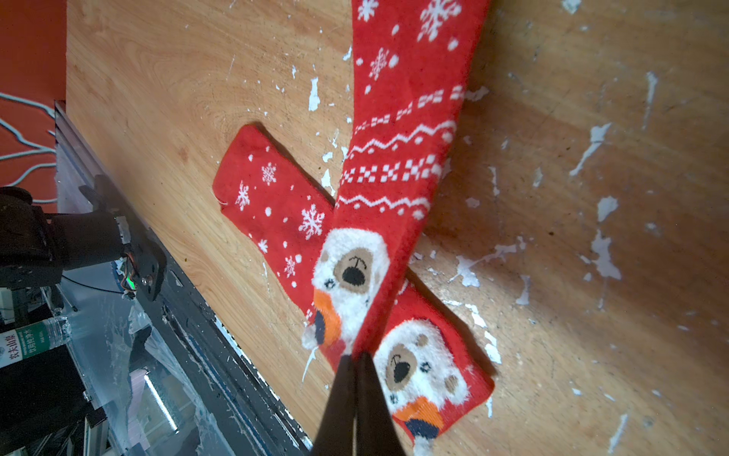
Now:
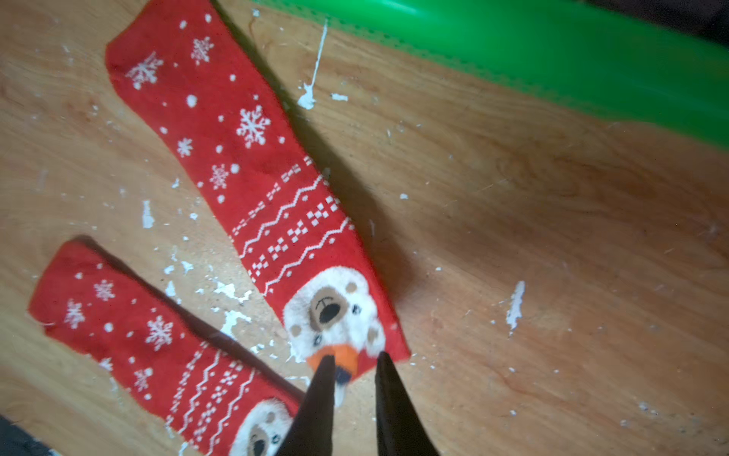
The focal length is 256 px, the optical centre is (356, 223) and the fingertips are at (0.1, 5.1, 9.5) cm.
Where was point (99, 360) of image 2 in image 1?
[258, 241]
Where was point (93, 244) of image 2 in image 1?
[263, 130]
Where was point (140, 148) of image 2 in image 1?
[316, 17]
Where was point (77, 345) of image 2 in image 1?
[242, 226]
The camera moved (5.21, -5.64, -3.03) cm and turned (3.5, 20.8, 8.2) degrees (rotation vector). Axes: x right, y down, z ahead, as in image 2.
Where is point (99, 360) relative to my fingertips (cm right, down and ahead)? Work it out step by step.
Match in image 1: (258, 241)
Lens distortion: small, but non-square pixels can throw off triangulation
Estimated depth ≈ 19.5 cm
Right of the camera ≈ -19.6 cm
Down from the camera ≈ 9.8 cm
From the fingertips = (right, down, depth) − fingertips = (-19.6, 9.8, 19.5) − (0.1, 5.1, 9.5) = (-19.7, 4.7, 10.0) cm
Between the fingers? no
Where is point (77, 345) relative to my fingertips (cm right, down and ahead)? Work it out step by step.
Match in image 1: (242, 226)
Lens distortion: small, but non-square pixels can throw off triangulation
Estimated depth ≈ 20.1 cm
Right of the camera ≈ -22.0 cm
Down from the camera ≈ 9.0 cm
From the fingertips = (right, down, depth) − fingertips = (-22.0, 9.0, 20.1) − (0.1, 5.1, 9.5) = (-22.1, 3.9, 10.6) cm
Between the fingers? no
